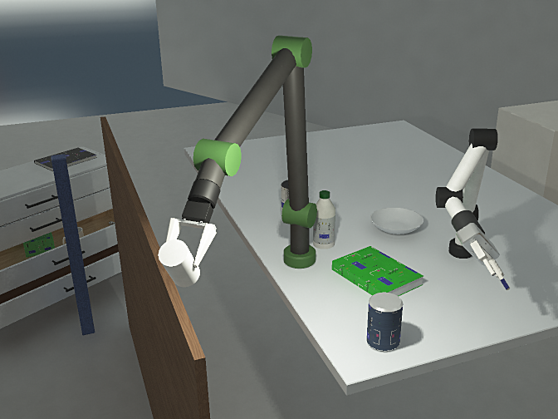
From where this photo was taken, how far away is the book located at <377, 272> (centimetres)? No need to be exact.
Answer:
I'd estimate 164 cm.
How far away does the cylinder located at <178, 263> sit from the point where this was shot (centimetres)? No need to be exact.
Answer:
Estimated at 114 cm.
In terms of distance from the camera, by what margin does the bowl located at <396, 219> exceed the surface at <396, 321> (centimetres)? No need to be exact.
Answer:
It's 61 cm farther away.
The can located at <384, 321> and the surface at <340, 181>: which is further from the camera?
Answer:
The surface at <340, 181> is the farther one.
